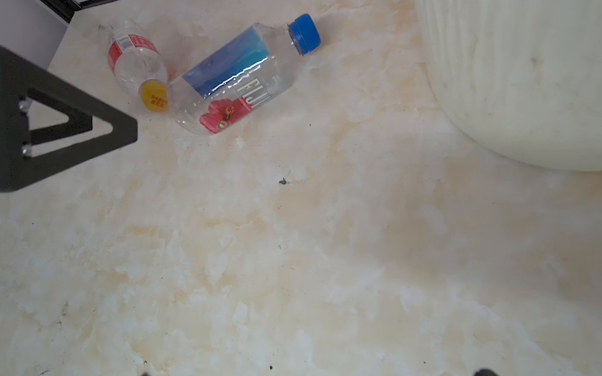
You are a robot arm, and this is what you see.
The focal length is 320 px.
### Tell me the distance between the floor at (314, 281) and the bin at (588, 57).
0.212 metres

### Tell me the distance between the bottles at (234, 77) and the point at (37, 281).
0.351 metres

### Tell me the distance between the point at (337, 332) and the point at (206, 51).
0.367 metres

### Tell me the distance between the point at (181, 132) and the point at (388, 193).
0.265 metres

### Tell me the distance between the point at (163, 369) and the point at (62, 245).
0.233 metres

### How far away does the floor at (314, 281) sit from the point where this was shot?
0.265 metres

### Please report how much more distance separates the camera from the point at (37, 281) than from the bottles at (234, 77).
0.080 metres

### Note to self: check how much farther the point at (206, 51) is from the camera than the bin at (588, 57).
0.307 metres

